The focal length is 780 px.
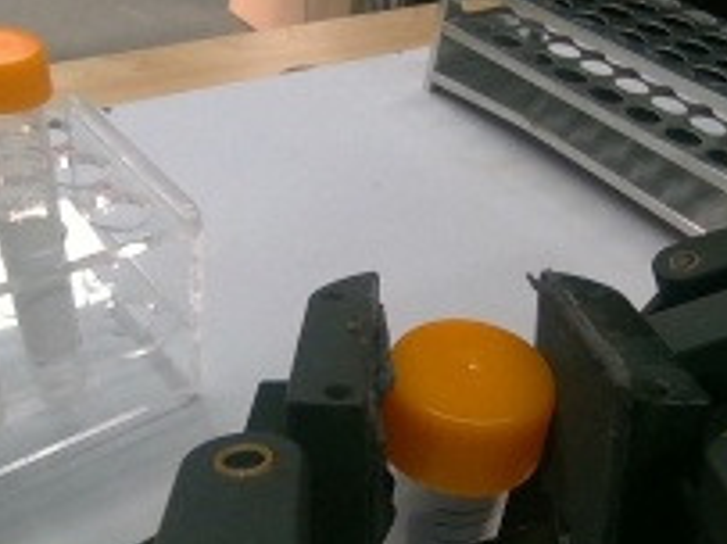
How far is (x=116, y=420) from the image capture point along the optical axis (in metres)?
0.247

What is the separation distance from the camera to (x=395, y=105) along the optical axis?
0.454m

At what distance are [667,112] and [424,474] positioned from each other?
0.343m

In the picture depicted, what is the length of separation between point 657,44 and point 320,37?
0.260m

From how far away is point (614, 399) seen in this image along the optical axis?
7.8 cm

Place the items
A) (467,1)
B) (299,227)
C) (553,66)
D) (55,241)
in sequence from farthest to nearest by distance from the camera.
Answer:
(467,1) > (553,66) > (299,227) > (55,241)

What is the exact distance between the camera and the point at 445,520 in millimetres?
100

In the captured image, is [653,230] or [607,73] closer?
[653,230]

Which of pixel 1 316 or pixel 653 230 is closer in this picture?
pixel 1 316

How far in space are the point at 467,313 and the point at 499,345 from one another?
0.209 metres

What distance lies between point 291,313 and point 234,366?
37 millimetres

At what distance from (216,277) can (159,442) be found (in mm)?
86

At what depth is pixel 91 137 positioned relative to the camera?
0.790 ft

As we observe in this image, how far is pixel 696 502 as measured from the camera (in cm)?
7.2

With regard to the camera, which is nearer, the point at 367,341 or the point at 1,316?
the point at 367,341

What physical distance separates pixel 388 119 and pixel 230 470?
0.382 meters

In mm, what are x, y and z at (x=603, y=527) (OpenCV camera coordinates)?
(24, 26, 77)

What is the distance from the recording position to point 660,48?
1.240ft

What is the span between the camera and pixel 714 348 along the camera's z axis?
11.3 centimetres

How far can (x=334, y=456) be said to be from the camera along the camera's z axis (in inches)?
3.07

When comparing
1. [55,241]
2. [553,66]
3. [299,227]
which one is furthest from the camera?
[553,66]

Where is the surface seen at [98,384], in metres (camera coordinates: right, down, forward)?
(-0.080, 0.034, 0.235)

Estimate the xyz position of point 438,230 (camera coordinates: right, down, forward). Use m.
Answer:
(0.035, -0.018, 0.360)
